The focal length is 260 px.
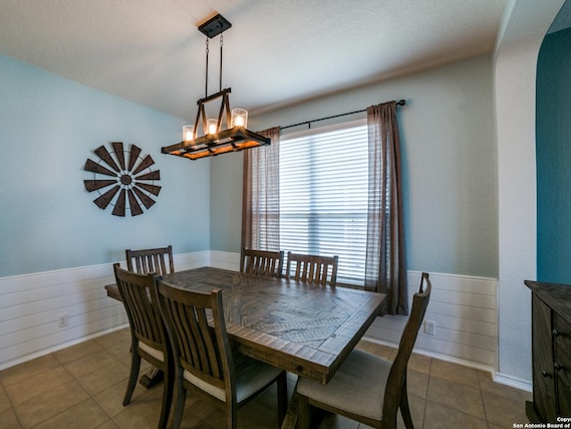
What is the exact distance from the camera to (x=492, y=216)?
7.24 ft

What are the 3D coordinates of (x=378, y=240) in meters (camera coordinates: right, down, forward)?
(0.89, 0.25, 2.49)

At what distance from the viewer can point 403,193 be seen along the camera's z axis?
2520 mm

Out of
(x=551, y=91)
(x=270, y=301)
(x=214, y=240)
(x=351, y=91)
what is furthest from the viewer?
(x=214, y=240)

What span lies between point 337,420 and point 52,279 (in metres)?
2.75

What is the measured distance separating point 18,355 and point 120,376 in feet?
3.33

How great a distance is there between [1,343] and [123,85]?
2594mm

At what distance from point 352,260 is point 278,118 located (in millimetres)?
1995

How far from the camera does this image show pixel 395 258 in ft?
7.94

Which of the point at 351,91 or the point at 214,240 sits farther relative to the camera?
the point at 214,240

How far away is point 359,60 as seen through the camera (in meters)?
2.31

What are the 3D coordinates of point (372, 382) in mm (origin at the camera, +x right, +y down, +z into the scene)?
(438, 845, 1315)

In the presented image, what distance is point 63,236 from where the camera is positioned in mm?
2498

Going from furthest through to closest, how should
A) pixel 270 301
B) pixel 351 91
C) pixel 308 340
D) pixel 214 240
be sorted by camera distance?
pixel 214 240 → pixel 351 91 → pixel 270 301 → pixel 308 340

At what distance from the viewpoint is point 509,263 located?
1.98 m

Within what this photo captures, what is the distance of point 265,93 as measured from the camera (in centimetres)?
292

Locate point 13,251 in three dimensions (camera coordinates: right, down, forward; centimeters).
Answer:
(-239, 33, 220)

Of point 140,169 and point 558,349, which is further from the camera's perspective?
point 140,169

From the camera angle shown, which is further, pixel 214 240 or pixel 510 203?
pixel 214 240

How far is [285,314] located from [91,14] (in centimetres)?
237

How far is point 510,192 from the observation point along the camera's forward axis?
1.98 metres

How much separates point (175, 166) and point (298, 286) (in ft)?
8.22

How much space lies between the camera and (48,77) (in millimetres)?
2397
